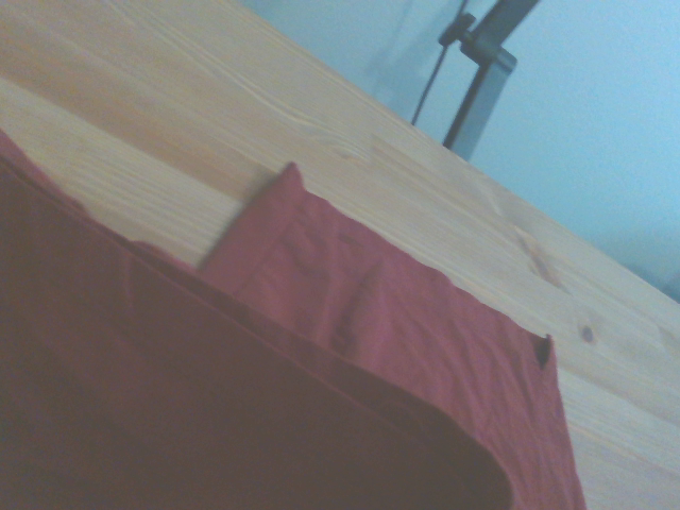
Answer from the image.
Seen from the camera, of point <493, 158> and point <73, 423> the further one is point <493, 158>.
The estimated distance from point <176, 328> to point <73, 386> is 41 millimetres.
Relative to the camera, point <600, 226> sits at a depth of 1029 millimetres.
From the look of it, point <176, 328> is 245 millimetres from the camera.
Along the camera's viewing axis, point <674, 317> is 640 millimetres out.
